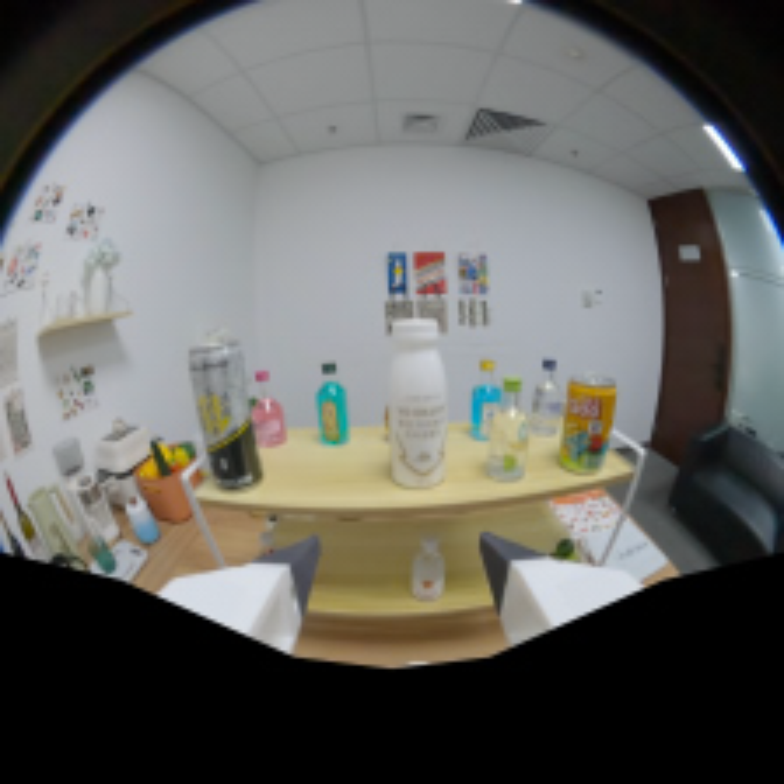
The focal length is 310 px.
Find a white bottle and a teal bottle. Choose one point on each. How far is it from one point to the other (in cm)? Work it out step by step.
White bottle: at (414, 404), depth ≈ 25.1 cm
Teal bottle: at (330, 404), depth ≈ 36.0 cm
Gap in the image plane ≈ 9.2 cm
Depth gap = 36.0 - 25.1 = 10.9 cm
Total distance = √(gap in the image plane² + depth gap²) = √(9.2² + 10.9²) = 14.3 cm
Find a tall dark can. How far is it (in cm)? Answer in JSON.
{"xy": [222, 414], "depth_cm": 24.4}
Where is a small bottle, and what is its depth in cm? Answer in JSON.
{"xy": [425, 568], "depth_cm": 29.7}
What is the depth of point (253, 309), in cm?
196.2
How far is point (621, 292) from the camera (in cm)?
191.7
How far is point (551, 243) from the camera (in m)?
1.85
